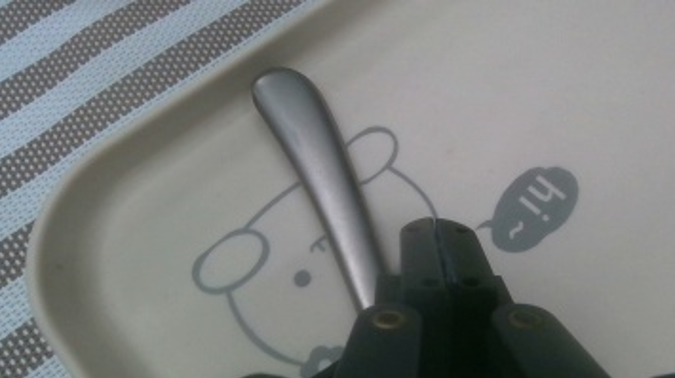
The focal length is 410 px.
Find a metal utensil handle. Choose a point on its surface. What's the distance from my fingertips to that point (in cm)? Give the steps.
Where the fingertips would meet: at (431, 251), depth ≈ 11.2 cm
Metal utensil handle: at (318, 166), depth ≈ 11.2 cm
Forward = object depth - fingertip depth = 11.2 - 11.2 = 0.0 cm
Right of the fingertips ≈ -3.1 cm
Down from the fingertips ≈ -2.3 cm
Distance = √(forward² + right² + down²) = √(0.0² + (-3.1)² + (-2.3)²) = 3.9 cm
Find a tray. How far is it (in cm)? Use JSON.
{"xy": [656, 122], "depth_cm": 12.7}
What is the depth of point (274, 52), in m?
0.12
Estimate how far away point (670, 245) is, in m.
0.12
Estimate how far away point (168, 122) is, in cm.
11.0
